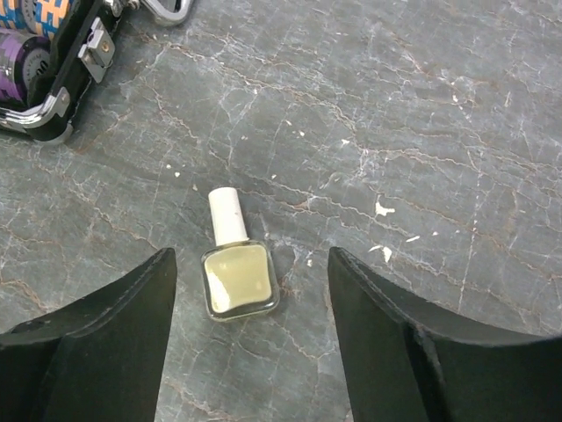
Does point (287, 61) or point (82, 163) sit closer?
point (82, 163)

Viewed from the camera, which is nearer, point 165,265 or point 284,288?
point 165,265

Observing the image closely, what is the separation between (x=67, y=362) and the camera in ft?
0.198

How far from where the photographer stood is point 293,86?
24.0cm

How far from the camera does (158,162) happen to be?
0.711 feet

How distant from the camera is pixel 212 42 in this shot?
24.7 cm

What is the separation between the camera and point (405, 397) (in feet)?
0.249

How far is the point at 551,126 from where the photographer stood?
0.797 feet

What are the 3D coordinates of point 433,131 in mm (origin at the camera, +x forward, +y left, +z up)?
(236, -92, 48)

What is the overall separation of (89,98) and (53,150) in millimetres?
40

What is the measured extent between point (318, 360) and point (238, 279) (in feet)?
0.187

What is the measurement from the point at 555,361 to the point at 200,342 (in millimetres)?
167

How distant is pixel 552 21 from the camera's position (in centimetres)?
27.1

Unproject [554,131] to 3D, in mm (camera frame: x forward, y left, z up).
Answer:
(242, -167, 49)

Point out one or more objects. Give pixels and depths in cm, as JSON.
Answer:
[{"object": "small nail polish bottle", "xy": [239, 276], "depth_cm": 18.0}]

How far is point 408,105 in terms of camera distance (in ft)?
0.791

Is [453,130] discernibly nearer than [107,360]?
No

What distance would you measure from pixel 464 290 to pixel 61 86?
0.236 meters
